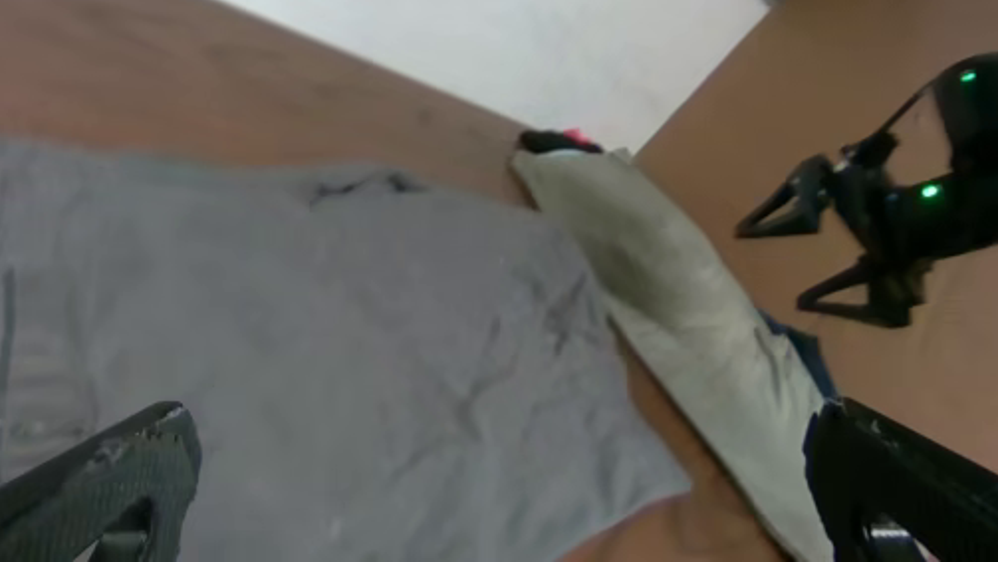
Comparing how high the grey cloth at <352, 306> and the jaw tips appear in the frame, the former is higher.
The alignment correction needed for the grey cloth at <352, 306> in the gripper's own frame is 94 millimeters left and 159 millimeters down.
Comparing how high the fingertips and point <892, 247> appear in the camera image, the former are lower.
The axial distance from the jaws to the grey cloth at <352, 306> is 259 millimeters.
